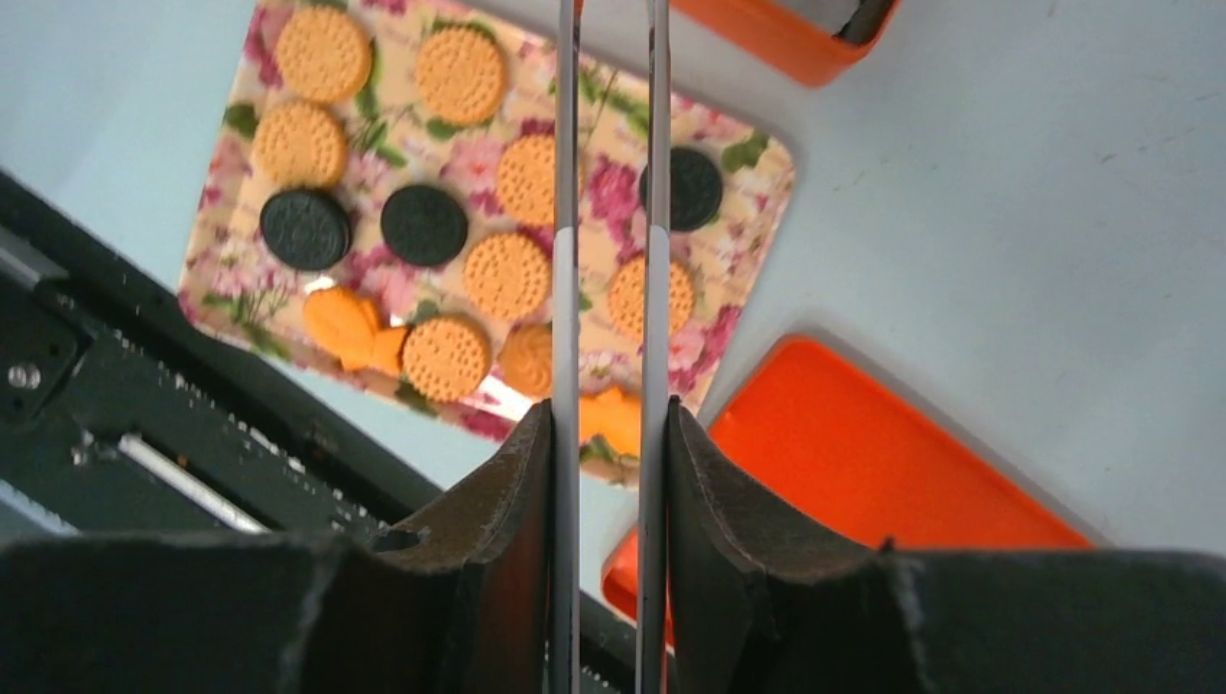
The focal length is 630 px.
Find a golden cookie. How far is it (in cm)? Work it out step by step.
Pixel: (326, 58)
Opposite edges: (281, 33), (367, 77)
Size in the image = sqrt((367 - 281)**2 + (77 - 33)**2) = 97 px
Physical size ~ 4.9 cm
Distance from the camera = focal length * physical size / size in the image = 630 * 4.9 / 97 = 31.8 cm
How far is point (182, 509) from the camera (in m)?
0.38
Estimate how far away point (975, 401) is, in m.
0.37
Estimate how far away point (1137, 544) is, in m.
0.39
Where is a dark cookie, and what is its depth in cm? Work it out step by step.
Pixel: (422, 220)
Opposite edges: (385, 206), (463, 245)
Size in the image = sqrt((463 - 385)**2 + (245 - 206)**2) = 87 px
Physical size ~ 4.6 cm
Distance from the camera = focal length * physical size / size in the image = 630 * 4.6 / 87 = 33.3 cm
